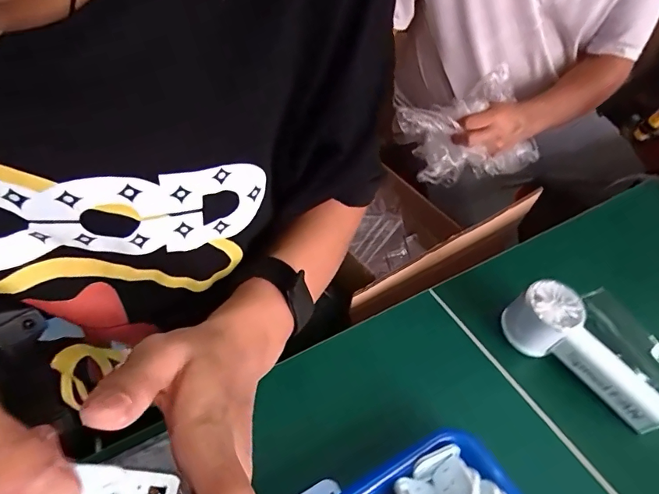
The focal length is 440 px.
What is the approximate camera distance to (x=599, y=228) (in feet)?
2.68

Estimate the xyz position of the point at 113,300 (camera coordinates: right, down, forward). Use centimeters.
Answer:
(-14.5, 3.6, 29.5)

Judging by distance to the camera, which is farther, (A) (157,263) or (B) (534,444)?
(B) (534,444)

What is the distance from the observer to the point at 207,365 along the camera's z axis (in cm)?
23.1

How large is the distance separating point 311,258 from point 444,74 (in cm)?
65.8

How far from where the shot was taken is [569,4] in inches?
29.28

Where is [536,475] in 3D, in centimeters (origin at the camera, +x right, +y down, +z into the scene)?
(19.7, 21.7, 41.6)

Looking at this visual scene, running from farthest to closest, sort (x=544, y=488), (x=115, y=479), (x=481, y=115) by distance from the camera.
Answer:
1. (x=481, y=115)
2. (x=544, y=488)
3. (x=115, y=479)

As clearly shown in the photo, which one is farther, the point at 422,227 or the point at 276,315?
the point at 422,227

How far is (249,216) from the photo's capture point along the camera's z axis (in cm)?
30.0

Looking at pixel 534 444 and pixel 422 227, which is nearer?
pixel 534 444

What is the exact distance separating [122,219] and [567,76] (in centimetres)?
93.2

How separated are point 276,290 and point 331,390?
305 millimetres

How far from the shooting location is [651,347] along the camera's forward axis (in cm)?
40.9

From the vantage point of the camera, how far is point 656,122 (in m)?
0.66

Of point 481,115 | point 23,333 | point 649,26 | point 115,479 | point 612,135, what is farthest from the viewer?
point 612,135

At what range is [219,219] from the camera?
0.28 metres

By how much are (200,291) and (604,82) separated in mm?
885

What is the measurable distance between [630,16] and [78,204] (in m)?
0.91

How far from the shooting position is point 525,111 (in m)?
0.72

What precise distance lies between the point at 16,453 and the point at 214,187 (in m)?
0.16

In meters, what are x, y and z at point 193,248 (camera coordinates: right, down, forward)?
(-0.090, 0.001, 0.290)

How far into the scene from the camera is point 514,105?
0.72 meters
